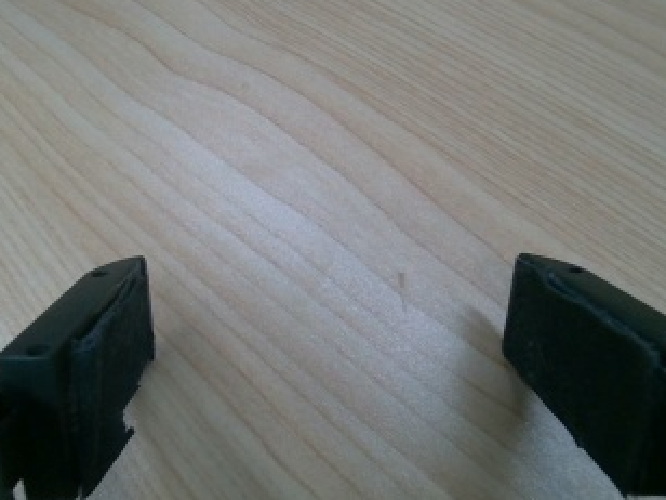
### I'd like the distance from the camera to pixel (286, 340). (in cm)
Roughly 10.3 centimeters.

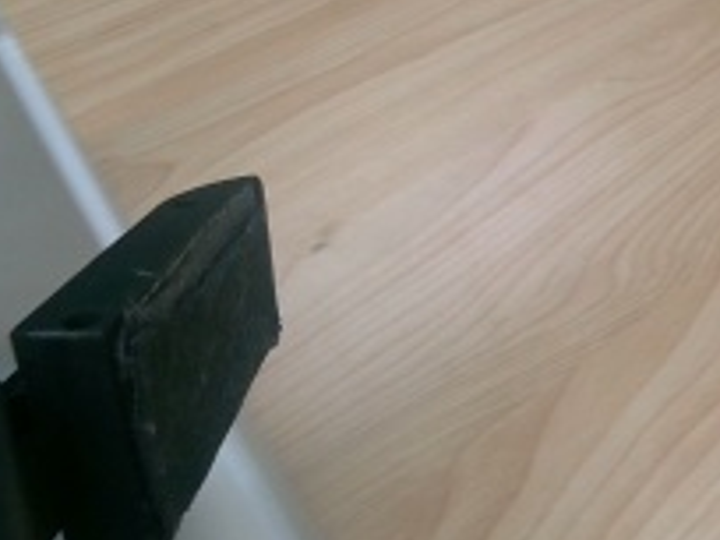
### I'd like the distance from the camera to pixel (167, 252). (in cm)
Roughly 8.7 centimeters.

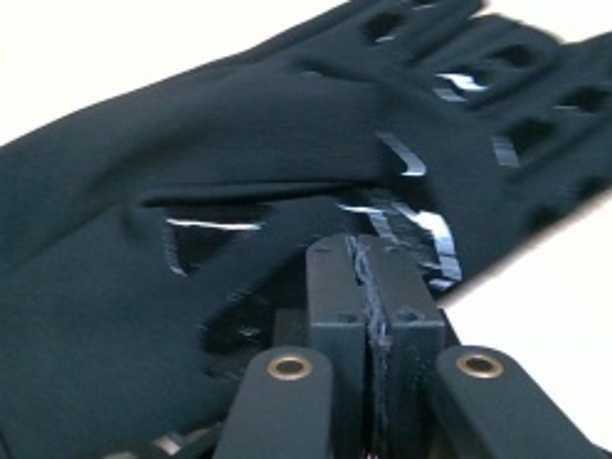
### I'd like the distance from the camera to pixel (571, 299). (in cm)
Roughly 14.7 centimeters.

